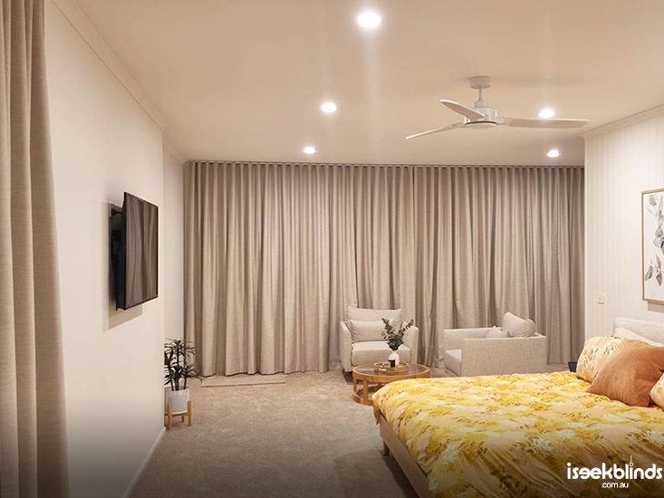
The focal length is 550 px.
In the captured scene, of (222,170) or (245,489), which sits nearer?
(245,489)

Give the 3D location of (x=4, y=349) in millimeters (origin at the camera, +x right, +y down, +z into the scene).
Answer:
(-954, 294, 1616)

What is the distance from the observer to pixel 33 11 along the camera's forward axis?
190 cm

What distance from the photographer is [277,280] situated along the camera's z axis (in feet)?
23.4

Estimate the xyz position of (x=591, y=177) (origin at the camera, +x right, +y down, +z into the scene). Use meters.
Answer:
(2.43, -0.68, 5.19)

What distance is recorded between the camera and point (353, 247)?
23.8 feet

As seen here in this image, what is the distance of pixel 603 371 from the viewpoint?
12.8ft

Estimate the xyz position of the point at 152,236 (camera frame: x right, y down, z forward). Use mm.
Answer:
(-1296, -88, 4009)

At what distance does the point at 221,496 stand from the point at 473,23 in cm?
315

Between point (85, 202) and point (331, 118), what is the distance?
7.98 ft

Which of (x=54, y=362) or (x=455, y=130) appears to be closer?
(x=54, y=362)

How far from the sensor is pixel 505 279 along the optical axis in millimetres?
7397

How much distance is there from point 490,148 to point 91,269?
4620mm

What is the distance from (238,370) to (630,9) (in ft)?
19.0

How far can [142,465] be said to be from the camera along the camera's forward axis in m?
3.94

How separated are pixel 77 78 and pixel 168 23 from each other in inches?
20.0

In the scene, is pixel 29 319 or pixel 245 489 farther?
pixel 245 489

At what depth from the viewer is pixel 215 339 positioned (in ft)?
22.9

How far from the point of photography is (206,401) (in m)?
5.74

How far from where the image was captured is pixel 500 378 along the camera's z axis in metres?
4.38

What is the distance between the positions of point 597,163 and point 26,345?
16.1ft

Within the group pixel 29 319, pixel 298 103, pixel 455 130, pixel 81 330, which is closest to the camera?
pixel 29 319

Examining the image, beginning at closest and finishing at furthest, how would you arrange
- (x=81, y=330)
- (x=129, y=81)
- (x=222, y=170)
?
(x=81, y=330) → (x=129, y=81) → (x=222, y=170)
